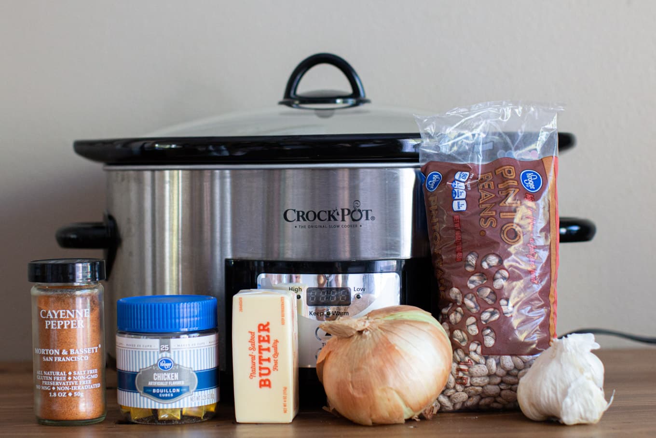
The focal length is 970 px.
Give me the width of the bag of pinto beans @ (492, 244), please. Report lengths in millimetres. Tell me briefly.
The span of the bag of pinto beans @ (492, 244) from edge to edge is 90 mm.

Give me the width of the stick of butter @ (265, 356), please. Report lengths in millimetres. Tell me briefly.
The span of the stick of butter @ (265, 356) from edge to edge is 44 mm.

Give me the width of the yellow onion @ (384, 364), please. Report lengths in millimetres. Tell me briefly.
The span of the yellow onion @ (384, 364) from edge to edge is 87 mm.

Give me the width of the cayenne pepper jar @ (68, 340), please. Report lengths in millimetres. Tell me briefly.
The span of the cayenne pepper jar @ (68, 340) from edge to edge is 47 mm.

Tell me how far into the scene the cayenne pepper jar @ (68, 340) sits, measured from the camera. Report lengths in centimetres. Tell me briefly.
Looking through the camera, the cayenne pepper jar @ (68, 340) is about 64 cm away.

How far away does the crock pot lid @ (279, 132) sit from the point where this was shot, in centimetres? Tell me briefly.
Along the camera's viewing axis, the crock pot lid @ (279, 132) is 72 cm out.

